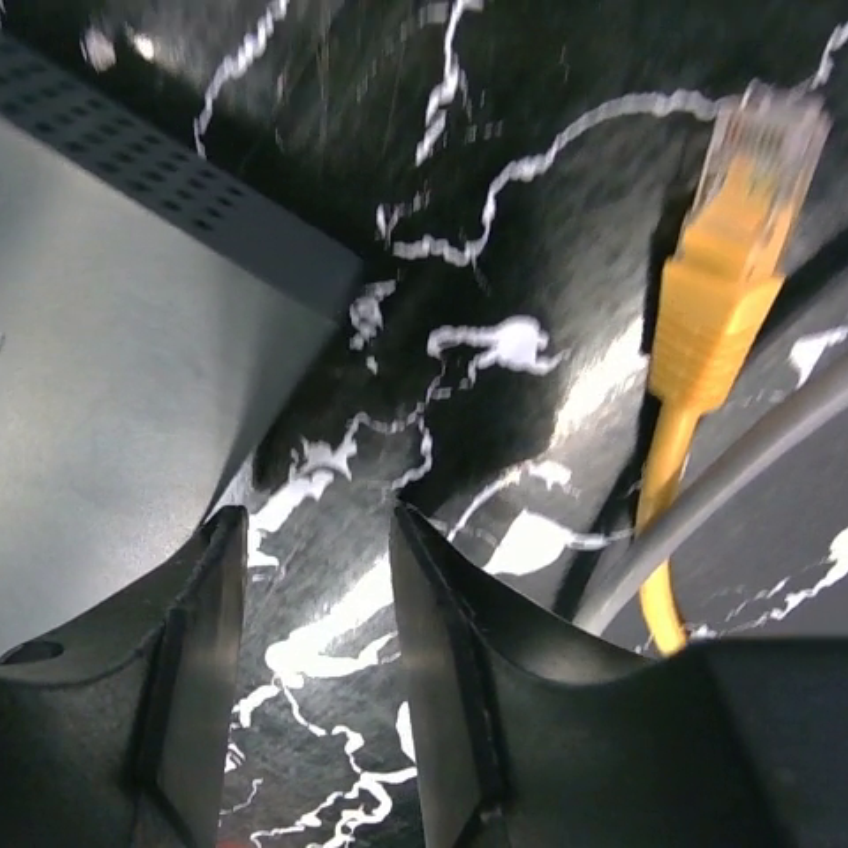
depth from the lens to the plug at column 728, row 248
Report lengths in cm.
9.5
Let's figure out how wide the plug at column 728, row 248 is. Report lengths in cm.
1.3
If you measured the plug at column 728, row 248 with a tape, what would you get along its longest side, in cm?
4.5
